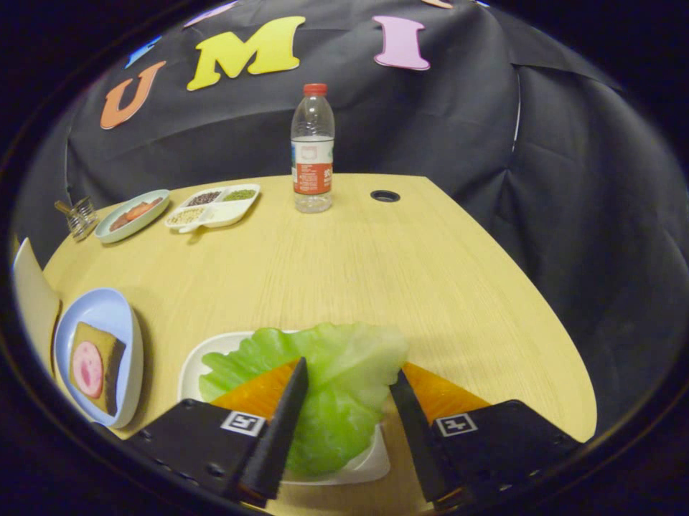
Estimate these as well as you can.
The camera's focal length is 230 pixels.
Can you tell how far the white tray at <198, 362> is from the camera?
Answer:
approximately 0.140 m
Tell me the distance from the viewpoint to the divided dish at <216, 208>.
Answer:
approximately 0.358 m
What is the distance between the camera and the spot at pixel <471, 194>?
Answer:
approximately 0.711 m
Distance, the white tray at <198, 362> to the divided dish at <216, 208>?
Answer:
approximately 0.313 m
